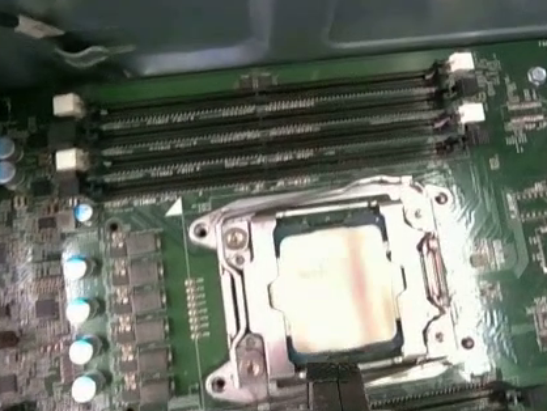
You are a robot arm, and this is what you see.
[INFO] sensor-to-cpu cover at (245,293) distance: 7.6 inches
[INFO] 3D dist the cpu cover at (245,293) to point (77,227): 2.6 inches
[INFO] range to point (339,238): 7.6 inches
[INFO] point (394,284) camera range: 7.6 inches
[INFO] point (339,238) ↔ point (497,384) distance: 3.2 inches
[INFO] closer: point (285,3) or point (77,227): point (285,3)
